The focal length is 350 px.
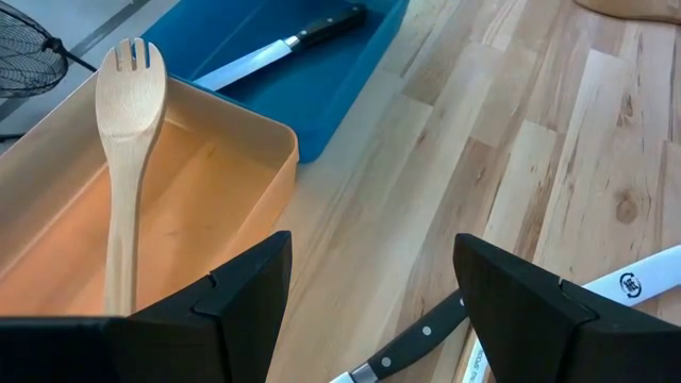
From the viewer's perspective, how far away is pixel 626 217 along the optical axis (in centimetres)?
30.6

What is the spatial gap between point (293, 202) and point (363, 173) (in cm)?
7.0

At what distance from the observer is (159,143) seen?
1.084 feet

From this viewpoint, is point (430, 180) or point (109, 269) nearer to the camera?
point (109, 269)

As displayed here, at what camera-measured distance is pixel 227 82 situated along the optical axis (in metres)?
0.35

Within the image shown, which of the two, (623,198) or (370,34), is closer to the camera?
(623,198)

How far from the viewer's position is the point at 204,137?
0.33m

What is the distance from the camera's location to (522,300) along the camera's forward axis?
2.80 inches

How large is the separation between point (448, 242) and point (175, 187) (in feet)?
0.81

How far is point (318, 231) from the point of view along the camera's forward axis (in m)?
0.29

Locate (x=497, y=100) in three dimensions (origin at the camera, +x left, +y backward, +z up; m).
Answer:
(-0.166, -0.368, 0.101)

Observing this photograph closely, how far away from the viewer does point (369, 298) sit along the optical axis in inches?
10.58

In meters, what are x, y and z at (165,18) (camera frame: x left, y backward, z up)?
(0.171, -0.329, 0.170)

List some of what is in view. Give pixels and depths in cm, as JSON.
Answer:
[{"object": "knife", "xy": [420, 339], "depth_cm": 24.2}, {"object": "wooden fork", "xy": [129, 139], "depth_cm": 26.1}]

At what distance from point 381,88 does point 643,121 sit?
0.28 m

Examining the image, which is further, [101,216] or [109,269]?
[101,216]

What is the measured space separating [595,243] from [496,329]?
0.914 feet

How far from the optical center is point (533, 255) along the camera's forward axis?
28.8 centimetres
